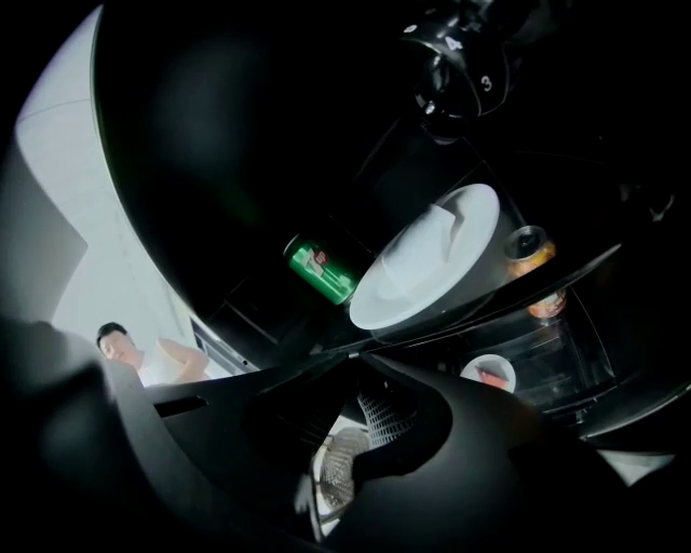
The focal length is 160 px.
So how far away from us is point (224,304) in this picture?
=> 16.0 cm
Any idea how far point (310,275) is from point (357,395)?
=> 14.5 cm
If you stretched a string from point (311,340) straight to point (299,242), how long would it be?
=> 12.7 cm
